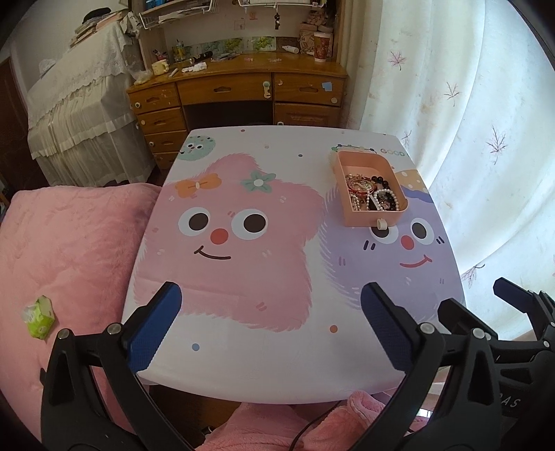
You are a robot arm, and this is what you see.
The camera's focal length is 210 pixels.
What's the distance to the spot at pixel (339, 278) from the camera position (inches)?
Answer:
13.5
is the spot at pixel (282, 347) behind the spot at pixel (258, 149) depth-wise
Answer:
No
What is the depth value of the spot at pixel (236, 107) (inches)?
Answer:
40.1
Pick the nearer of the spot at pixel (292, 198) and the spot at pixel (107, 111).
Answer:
spot at pixel (292, 198)
